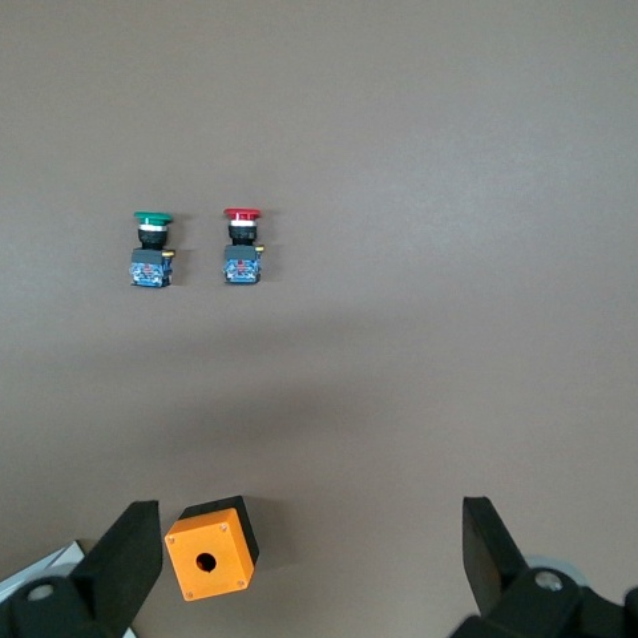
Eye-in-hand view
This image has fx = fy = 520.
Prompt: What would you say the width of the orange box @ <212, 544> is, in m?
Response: 0.091 m

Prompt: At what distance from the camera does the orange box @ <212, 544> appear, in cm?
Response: 54.1 cm, roughly.

